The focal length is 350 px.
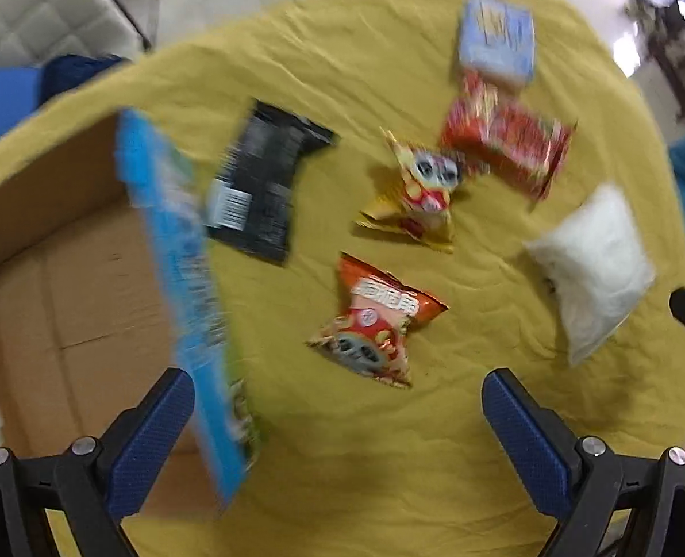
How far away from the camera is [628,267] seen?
0.196m

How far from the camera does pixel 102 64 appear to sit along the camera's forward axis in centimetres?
56.1

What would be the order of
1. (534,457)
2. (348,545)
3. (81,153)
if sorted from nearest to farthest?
(534,457)
(81,153)
(348,545)

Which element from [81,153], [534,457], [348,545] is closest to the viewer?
[534,457]

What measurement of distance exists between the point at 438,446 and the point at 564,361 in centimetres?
12.2

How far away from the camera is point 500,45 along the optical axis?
0.767 ft

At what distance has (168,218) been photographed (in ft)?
0.555

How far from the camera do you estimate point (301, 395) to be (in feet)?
0.805

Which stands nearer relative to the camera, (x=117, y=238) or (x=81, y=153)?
(x=81, y=153)

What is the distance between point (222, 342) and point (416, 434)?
15.4 cm

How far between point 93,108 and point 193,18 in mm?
567

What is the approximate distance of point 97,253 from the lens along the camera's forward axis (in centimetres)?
24.6

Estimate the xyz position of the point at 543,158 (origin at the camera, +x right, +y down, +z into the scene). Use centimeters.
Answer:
(16.2, -9.4, 23.8)

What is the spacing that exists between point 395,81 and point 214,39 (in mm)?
168

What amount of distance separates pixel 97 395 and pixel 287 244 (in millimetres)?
217

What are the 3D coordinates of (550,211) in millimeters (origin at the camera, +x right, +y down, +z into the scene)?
(168, -52, 245)

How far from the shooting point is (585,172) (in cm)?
24.4

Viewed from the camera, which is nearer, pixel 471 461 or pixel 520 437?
pixel 520 437

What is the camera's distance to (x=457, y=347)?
0.805 feet

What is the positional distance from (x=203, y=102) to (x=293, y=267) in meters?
0.160

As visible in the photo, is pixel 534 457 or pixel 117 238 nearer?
pixel 534 457

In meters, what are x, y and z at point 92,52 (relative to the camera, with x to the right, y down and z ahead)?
(-0.607, -0.542, 0.558)

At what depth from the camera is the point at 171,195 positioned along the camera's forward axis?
0.599ft
